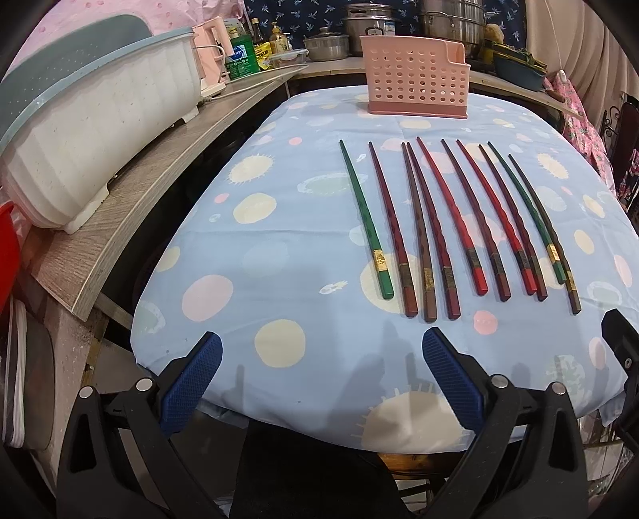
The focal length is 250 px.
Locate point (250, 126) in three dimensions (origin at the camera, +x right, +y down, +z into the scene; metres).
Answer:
(-0.168, -0.320, 0.515)

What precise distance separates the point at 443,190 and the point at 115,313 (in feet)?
1.255

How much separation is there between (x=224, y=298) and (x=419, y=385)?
6.07 inches

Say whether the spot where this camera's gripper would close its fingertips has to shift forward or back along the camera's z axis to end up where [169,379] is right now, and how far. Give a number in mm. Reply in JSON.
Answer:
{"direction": "back", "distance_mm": 62}

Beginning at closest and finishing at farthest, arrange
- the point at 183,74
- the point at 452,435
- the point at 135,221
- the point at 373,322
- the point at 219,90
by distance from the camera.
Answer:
1. the point at 452,435
2. the point at 373,322
3. the point at 135,221
4. the point at 183,74
5. the point at 219,90

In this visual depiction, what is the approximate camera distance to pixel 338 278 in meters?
0.180

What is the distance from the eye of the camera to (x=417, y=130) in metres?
0.303

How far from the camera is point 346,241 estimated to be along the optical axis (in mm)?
201

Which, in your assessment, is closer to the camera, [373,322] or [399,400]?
[399,400]

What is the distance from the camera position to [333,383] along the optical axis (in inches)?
5.27

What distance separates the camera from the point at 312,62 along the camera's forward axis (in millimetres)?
761

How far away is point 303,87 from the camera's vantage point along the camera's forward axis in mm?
645

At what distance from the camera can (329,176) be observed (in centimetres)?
26.0

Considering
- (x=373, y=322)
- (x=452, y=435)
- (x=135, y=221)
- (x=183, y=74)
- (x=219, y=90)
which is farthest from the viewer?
(x=219, y=90)

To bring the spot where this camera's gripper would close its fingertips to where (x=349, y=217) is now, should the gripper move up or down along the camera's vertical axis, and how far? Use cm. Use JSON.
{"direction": "up", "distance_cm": 7.2}

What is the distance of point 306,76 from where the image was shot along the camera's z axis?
1.954ft

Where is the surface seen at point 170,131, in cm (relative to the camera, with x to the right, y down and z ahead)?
(-27.4, -23.3, 34.4)

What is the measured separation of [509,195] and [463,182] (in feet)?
0.186

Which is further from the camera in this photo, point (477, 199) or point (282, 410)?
point (477, 199)

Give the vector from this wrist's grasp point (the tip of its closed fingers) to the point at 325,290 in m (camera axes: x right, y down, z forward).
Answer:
(0.004, -0.013, 0.045)

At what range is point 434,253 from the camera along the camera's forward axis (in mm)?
178

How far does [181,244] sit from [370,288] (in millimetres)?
200

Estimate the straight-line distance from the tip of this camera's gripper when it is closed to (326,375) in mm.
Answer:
37

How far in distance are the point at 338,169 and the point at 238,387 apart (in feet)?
0.779

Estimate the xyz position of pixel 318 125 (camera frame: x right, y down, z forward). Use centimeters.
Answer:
(-0.2, -21.6, 35.7)

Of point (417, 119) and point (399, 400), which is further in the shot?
point (417, 119)

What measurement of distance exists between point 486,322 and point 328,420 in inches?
4.77
